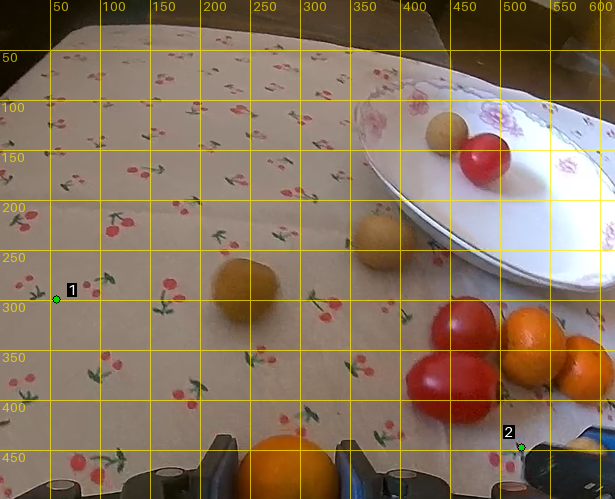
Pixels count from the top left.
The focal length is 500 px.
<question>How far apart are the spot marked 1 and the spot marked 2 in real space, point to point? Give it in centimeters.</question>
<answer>20.5 cm.</answer>
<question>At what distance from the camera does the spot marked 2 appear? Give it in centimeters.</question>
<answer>18.8 cm.</answer>
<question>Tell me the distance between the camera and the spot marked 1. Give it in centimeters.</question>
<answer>18.7 cm.</answer>
